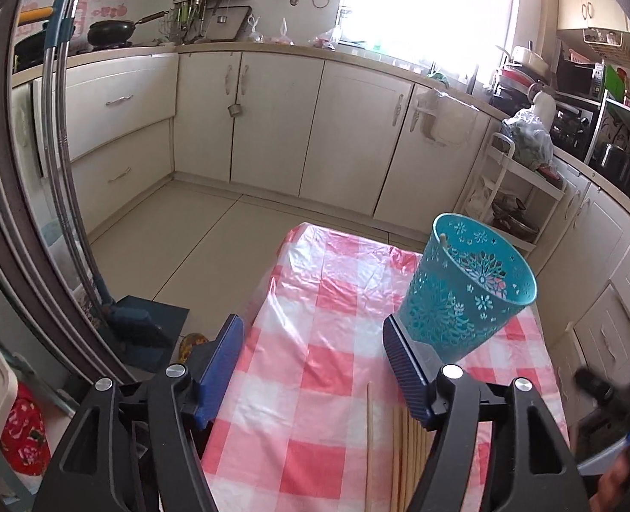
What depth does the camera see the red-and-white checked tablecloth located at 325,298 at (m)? About 0.347 m
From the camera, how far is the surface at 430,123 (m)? About 0.869 m
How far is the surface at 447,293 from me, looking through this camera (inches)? About 8.2 in
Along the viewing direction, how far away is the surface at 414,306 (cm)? About 25.3 cm
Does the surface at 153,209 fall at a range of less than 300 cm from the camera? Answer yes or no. Yes
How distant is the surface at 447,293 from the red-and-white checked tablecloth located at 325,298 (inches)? About 6.8 in
